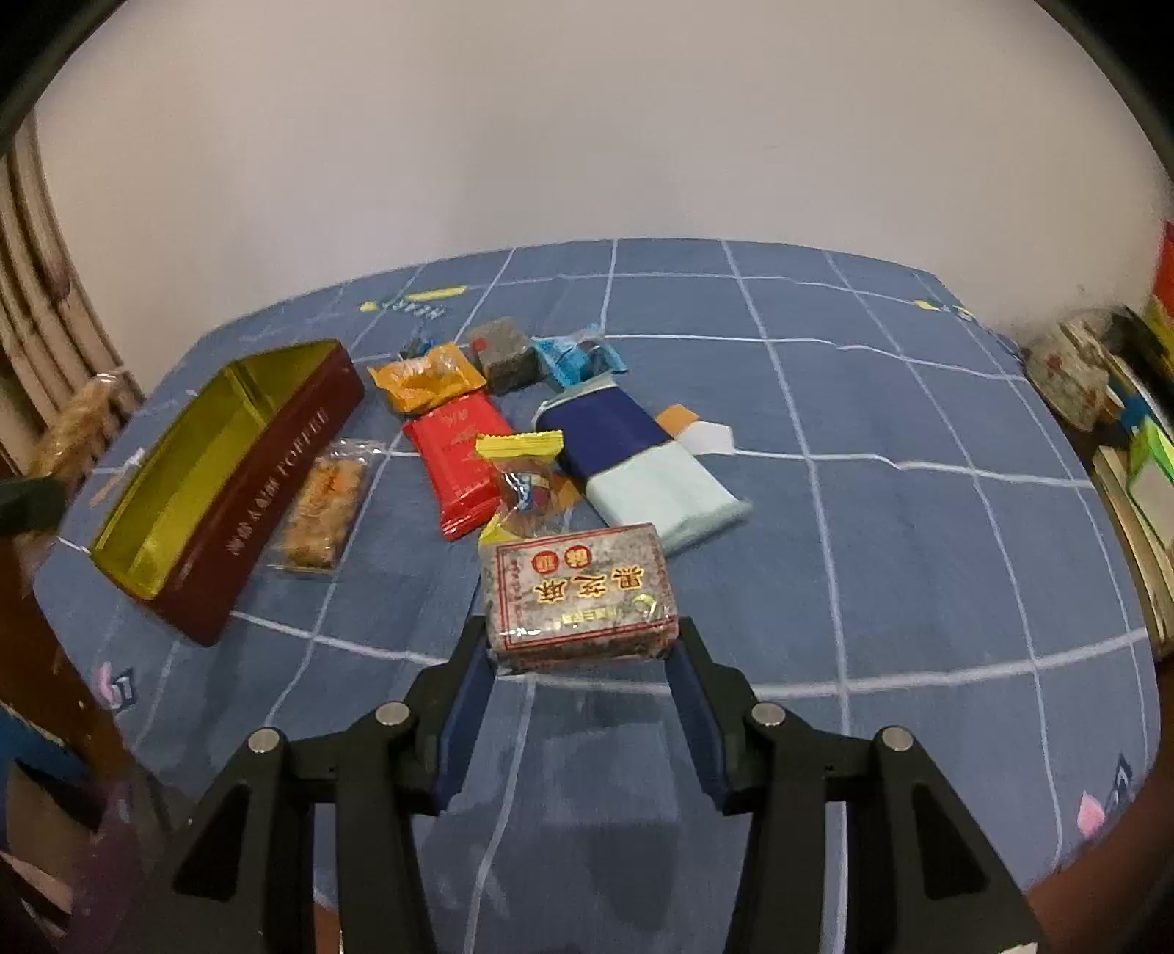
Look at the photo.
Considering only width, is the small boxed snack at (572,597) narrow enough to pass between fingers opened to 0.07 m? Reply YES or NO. YES
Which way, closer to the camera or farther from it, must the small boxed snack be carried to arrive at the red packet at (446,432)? Farther
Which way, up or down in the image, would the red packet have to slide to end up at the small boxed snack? Down
